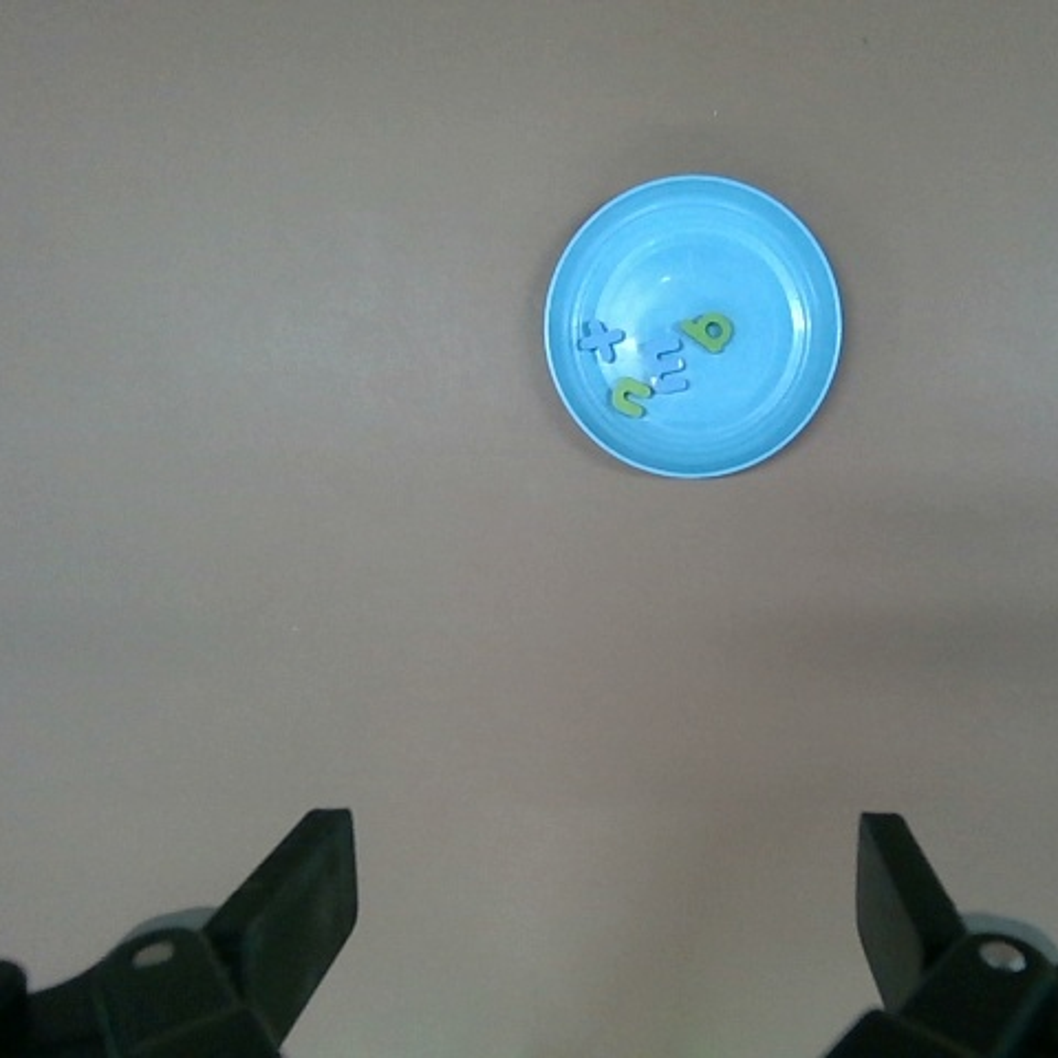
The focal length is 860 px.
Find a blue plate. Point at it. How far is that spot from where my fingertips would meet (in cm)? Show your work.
Where the fingertips would meet: pixel (605, 861), depth: about 16.4 cm
Blue plate: pixel (796, 243), depth: about 56.8 cm
Ahead = object depth - fingertip depth = 56.8 - 16.4 = 40.4 cm
Right of the fingertips: about 10.2 cm
Down from the fingertips: about -25.9 cm
Total distance = sqrt(ahead^2 + right^2 + down^2) = sqrt(40.4^2 + 10.2^2 + (-25.9)^2) = 49.1 cm
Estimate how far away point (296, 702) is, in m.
0.637
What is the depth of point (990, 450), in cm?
60.6
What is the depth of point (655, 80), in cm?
57.2
